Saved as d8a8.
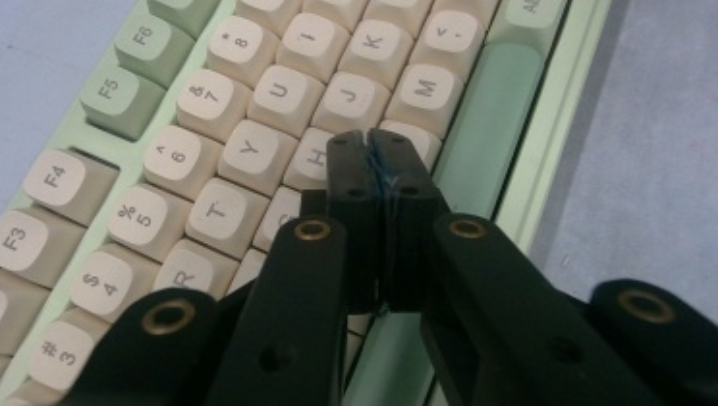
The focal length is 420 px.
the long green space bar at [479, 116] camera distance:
11.0 centimeters.
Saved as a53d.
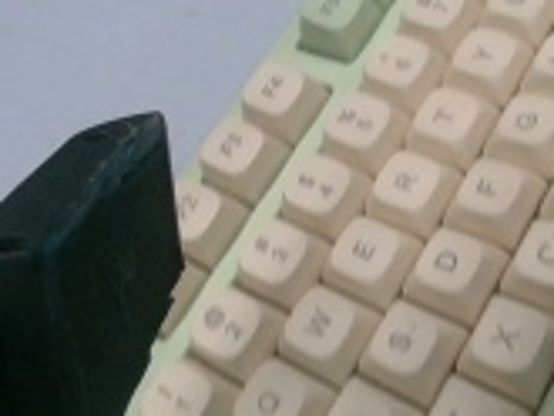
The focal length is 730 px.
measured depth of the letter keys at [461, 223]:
15.2 centimeters.
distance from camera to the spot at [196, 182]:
18.6 centimeters.
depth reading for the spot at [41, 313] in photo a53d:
7.7 centimeters.
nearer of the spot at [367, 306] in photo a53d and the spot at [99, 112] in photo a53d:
The spot at [367, 306] in photo a53d.
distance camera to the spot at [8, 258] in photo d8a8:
10.5 centimeters.
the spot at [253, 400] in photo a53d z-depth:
15.2 centimeters.
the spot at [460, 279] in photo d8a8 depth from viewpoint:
6.6 centimeters.
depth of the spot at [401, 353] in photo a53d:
14.3 centimeters.
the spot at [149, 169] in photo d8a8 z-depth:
11.0 centimeters.
